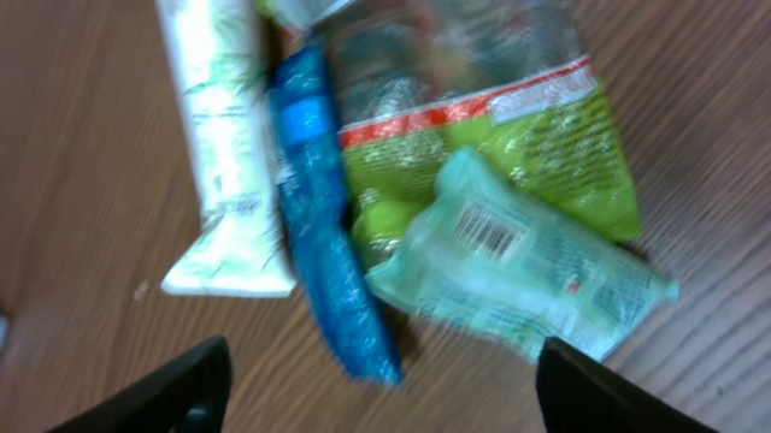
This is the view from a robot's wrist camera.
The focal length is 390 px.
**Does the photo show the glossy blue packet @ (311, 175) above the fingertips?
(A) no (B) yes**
(B)

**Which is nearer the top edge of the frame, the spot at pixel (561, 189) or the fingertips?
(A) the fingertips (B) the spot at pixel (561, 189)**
(B)

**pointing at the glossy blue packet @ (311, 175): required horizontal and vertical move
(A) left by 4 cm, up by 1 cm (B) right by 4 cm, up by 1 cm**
(A)

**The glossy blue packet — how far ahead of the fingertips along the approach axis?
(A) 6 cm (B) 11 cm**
(B)

